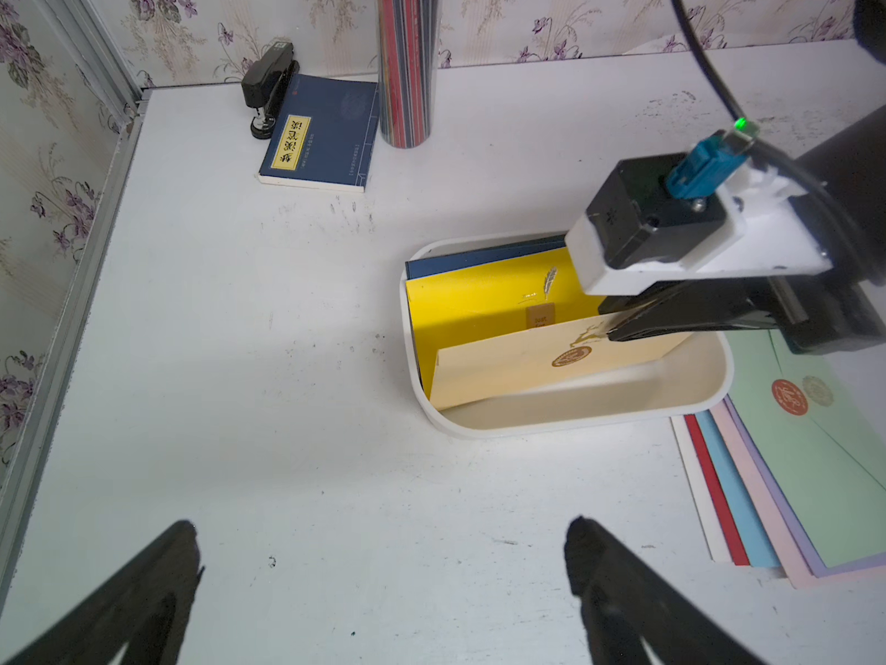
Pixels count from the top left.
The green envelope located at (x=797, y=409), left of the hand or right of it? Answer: right
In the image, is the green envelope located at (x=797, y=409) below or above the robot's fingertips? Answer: above
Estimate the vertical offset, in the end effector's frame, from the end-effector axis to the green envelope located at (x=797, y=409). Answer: down 11.8 centimeters
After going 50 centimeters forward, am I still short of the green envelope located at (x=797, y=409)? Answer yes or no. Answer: no
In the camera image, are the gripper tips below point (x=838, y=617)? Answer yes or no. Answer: no
